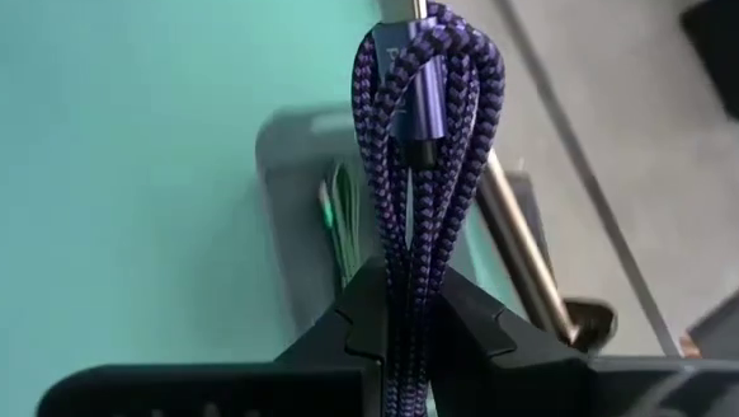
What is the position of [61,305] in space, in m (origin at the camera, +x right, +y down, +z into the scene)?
(-0.189, 0.060, 0.250)

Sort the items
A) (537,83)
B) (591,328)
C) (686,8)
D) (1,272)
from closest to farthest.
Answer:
(1,272)
(591,328)
(537,83)
(686,8)

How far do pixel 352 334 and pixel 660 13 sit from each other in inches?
98.26

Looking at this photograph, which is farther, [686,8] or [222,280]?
[686,8]

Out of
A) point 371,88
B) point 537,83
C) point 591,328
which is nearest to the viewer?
point 371,88

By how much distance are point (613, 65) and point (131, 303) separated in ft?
6.60

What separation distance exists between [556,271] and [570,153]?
1.523 feet

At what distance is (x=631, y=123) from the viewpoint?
169.5 cm

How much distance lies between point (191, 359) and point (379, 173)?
0.25 meters

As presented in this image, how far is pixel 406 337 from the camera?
0.270ft

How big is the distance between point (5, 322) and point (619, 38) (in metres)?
2.18

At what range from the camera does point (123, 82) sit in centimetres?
28.6

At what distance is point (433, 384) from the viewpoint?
0.279ft

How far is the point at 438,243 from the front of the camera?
0.08m

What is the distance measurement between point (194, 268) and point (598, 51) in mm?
1938

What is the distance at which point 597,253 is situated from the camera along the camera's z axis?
1.49 m

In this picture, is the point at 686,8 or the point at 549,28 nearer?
the point at 549,28

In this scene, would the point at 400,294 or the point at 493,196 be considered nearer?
the point at 400,294

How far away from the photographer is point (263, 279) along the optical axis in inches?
11.58

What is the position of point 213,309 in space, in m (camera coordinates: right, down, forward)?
(-0.106, 0.069, 0.279)

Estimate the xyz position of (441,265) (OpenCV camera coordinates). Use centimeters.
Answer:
(1.4, 1.1, 8.0)

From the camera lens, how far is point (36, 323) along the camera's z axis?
244mm

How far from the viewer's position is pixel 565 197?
148.9 cm
